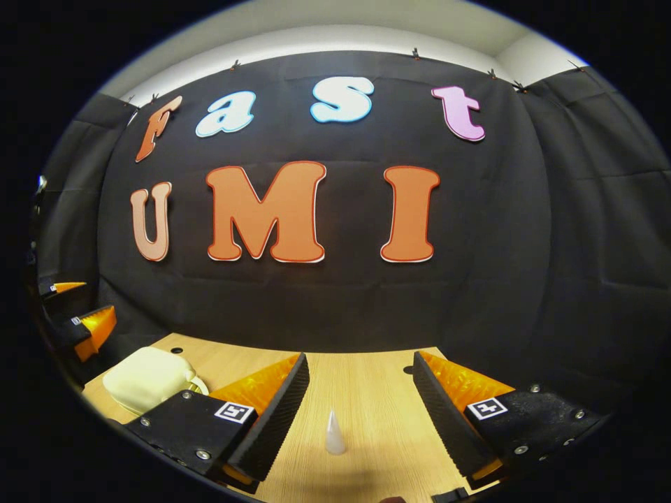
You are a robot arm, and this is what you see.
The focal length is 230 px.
What's the distance to pixel (333, 184) from the camera position (metres)? Digits only.
0.575

please estimate depth for pixel (279, 288)
Give it in metres. Digits only.
0.648

From where this photo was taken, how far away is pixel (199, 261) (metres)? Digits only.
0.633

How far is pixel (325, 243) from where the picture was taken (metres)? Digits only.
0.612

distance from pixel (293, 103) to pixel (442, 120) (metres)? Digits only.
0.450

